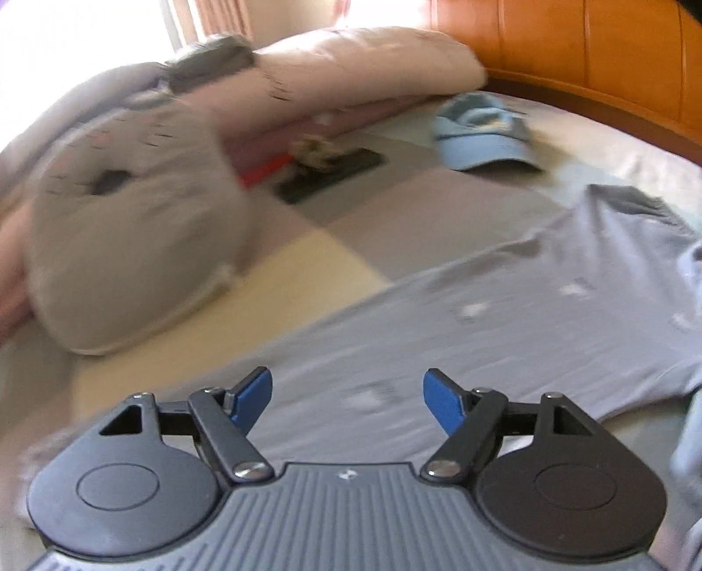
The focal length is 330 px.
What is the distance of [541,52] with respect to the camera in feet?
1.817

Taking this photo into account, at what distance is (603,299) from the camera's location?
214mm

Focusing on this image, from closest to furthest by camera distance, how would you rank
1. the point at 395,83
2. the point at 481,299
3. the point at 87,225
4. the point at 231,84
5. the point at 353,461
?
the point at 353,461 → the point at 481,299 → the point at 87,225 → the point at 231,84 → the point at 395,83

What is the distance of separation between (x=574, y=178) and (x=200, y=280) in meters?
0.490

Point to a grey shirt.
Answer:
(505, 316)

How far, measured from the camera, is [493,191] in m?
0.357

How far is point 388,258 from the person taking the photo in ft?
1.000

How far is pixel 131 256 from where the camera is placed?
28.2cm

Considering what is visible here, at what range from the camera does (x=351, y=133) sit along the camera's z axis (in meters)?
0.590

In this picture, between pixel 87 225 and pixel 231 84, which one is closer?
pixel 87 225

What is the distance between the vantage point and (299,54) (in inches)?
19.86

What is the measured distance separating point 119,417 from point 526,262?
305mm

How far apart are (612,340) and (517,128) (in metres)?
0.376

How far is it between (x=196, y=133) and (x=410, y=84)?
1.551 ft

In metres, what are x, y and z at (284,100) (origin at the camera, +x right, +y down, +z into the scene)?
(-0.105, -0.326, 0.469)

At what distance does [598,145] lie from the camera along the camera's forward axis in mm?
420

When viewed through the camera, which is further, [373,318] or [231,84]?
[231,84]

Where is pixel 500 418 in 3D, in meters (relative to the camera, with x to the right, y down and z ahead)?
(0.043, 0.034, 0.080)
